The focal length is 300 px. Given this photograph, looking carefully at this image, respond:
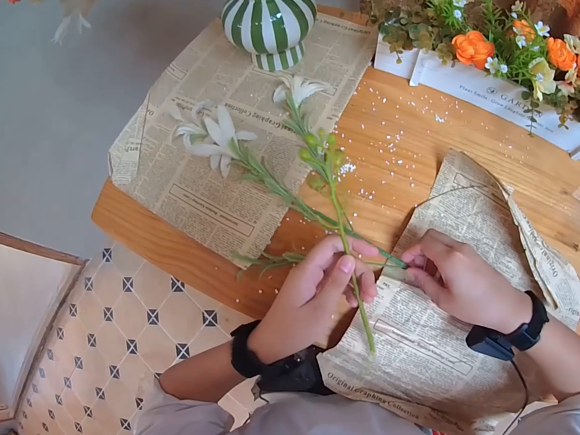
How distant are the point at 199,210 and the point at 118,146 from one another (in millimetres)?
211

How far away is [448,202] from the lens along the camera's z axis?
388 millimetres

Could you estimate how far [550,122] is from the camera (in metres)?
0.351

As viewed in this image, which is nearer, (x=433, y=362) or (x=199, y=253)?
(x=433, y=362)

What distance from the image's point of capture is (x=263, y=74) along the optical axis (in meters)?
0.489

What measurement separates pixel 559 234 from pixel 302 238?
424 mm

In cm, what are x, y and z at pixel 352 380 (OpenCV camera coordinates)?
(8.8, 24.9, 40.5)

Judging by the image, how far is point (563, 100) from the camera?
11.17 inches

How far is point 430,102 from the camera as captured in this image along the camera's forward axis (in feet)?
1.433

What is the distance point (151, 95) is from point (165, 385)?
1.607 ft

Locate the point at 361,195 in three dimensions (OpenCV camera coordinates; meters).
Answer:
(0.100, -0.030, 0.412)

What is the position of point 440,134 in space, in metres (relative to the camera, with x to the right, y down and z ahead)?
(0.233, -0.130, 0.419)

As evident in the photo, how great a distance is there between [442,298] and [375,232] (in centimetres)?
13.9

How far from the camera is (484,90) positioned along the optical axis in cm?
38.0

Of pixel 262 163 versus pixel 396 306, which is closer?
pixel 396 306

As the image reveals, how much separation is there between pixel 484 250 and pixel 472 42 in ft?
0.985

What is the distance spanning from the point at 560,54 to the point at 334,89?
0.372 metres

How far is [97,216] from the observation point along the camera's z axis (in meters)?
0.476

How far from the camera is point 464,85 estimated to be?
398 millimetres

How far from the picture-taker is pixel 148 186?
0.467m

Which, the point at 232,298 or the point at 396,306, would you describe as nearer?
the point at 396,306
